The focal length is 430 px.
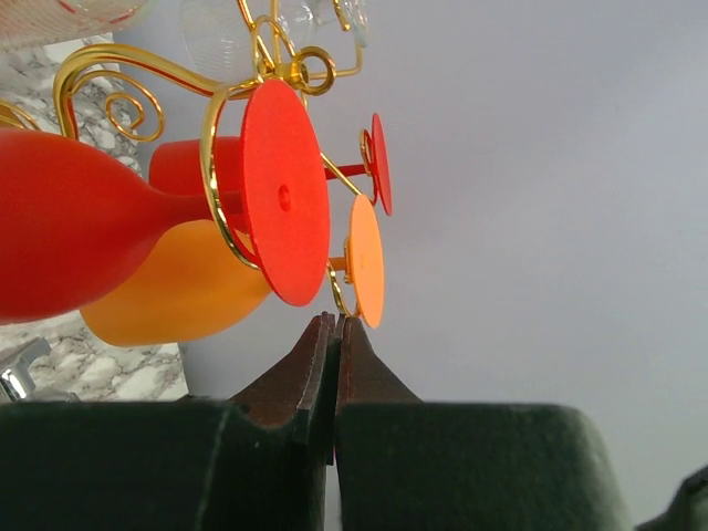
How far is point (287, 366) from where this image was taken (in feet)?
0.315

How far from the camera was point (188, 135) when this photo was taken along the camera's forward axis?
0.549 meters

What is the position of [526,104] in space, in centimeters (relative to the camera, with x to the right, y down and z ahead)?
(17.1, -16.9, 43.7)

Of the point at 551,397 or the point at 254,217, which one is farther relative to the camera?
the point at 551,397

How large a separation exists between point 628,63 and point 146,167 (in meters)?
0.552

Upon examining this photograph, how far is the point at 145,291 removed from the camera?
0.791ft

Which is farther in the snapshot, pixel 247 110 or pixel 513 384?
pixel 513 384

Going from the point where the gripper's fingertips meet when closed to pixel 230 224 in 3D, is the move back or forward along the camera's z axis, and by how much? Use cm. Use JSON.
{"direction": "back", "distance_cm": 2.8}

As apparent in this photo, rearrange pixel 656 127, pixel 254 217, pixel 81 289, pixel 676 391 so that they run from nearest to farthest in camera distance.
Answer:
pixel 254 217 < pixel 81 289 < pixel 656 127 < pixel 676 391

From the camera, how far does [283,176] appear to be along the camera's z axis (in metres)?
0.141

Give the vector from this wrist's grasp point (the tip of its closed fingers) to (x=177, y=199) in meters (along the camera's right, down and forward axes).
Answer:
(-0.063, -0.046, 0.018)

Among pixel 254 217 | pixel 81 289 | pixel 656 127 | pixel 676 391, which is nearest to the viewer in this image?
pixel 254 217

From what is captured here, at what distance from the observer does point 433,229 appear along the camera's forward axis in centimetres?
49.1

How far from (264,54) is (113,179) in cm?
9.2

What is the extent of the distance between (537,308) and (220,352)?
0.423m

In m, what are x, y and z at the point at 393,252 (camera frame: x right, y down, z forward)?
(0.042, -0.021, 0.510)

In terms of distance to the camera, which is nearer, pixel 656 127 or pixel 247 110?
pixel 247 110

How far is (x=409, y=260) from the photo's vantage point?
50.6 centimetres

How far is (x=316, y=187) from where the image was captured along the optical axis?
169mm

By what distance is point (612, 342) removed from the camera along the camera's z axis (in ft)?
1.515

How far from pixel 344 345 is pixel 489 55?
1.401ft

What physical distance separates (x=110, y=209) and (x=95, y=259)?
0.020m

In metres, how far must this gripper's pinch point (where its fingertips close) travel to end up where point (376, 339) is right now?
0.399

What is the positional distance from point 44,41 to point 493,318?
453 millimetres

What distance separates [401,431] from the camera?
3.2cm

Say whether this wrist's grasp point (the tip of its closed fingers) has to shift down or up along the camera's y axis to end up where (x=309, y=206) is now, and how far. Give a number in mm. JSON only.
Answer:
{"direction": "up", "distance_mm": 43}

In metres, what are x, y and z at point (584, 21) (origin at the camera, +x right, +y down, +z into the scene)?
(0.216, -0.237, 0.407)
